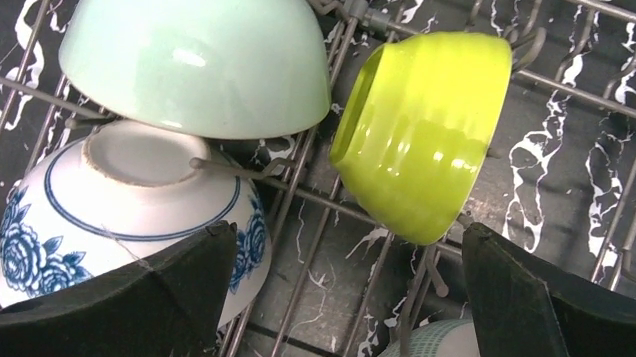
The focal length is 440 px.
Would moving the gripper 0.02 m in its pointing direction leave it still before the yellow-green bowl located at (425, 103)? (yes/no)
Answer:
Yes.
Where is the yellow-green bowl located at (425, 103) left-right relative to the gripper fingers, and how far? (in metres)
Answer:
Looks like 0.031 m right.
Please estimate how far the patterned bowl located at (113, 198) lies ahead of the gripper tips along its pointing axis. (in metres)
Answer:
0.017 m or so.
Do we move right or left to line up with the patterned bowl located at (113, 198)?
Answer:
The answer is left.
